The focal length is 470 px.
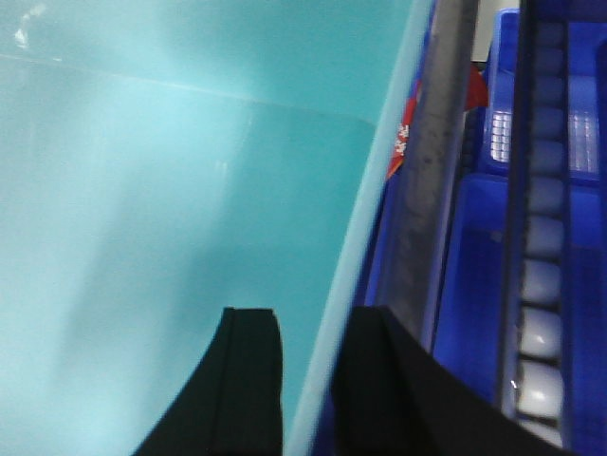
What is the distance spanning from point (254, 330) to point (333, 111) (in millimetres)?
157

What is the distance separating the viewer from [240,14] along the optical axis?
0.682ft

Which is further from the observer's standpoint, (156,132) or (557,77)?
(557,77)

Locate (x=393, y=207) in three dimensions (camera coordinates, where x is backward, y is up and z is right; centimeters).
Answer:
(-30.4, 0.3, 5.8)

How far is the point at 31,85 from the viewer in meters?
0.24

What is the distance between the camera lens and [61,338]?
0.688 ft

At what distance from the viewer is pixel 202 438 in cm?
6.8

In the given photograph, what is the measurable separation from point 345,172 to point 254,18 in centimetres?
8.2

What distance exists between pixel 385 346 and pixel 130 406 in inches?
6.01

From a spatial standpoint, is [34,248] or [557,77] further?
[557,77]

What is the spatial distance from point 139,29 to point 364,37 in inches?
4.51

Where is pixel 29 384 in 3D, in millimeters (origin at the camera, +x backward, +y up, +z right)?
(-208, -76, -120)

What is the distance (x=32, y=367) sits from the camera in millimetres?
209

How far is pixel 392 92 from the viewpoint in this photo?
125 mm

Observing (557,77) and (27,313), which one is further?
(557,77)

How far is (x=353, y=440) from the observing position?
0.245 ft

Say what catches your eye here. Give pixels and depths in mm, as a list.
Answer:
- grey steel post [432, 190]: 323 mm

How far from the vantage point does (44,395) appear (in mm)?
207
